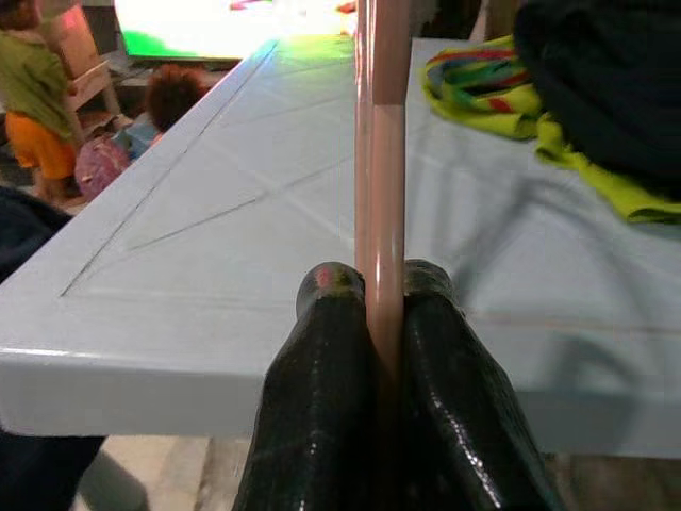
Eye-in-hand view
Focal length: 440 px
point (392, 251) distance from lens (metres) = 0.08
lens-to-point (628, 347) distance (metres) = 0.16
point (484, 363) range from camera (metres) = 0.06
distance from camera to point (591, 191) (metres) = 0.27
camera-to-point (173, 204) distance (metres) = 0.23
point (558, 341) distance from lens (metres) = 0.16
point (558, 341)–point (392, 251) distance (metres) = 0.12
